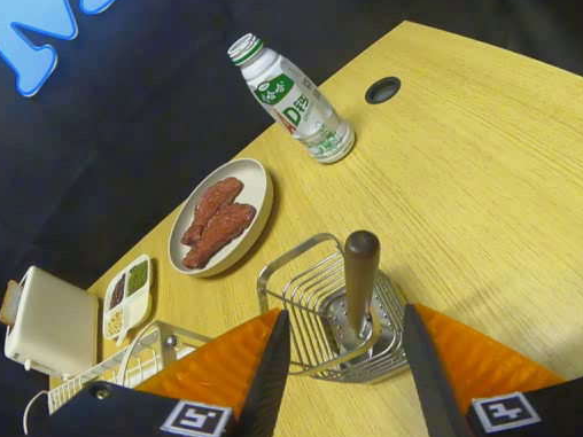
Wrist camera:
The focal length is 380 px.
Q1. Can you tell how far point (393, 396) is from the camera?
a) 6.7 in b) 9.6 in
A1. b

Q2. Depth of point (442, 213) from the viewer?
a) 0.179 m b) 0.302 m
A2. b

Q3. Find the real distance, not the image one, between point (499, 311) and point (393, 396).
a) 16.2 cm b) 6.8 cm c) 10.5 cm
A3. c

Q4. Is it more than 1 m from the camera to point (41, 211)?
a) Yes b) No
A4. b

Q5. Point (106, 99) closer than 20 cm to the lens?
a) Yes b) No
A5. b

